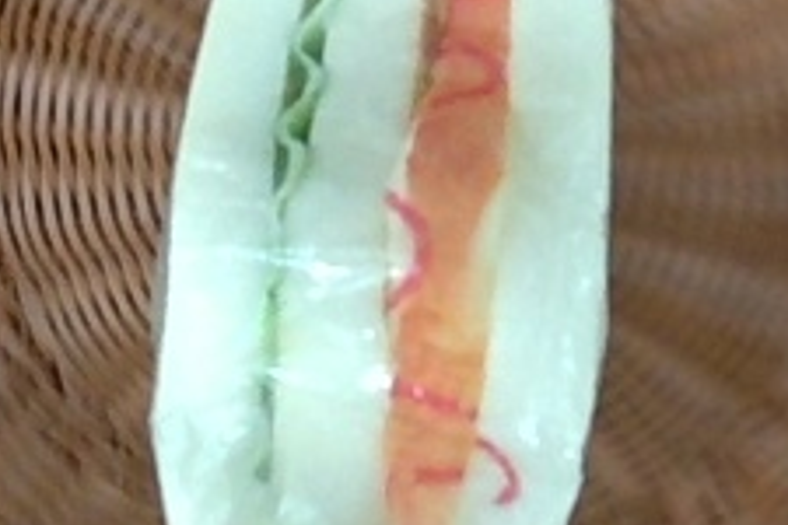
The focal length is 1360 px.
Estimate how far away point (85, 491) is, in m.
0.34
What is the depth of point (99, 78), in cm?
32.3
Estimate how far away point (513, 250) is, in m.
0.14
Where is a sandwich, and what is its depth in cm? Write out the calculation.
Location: (383, 383)
Endpoints: (151, 413), (588, 450)
Span in the image = √((588 − 151)² + (450 − 413)²) = 439 px
Actual span ≈ 4.3 cm
Depth = focal length × actual span / span in the image = 1360 × 4.3 / 439 = 13.3 cm
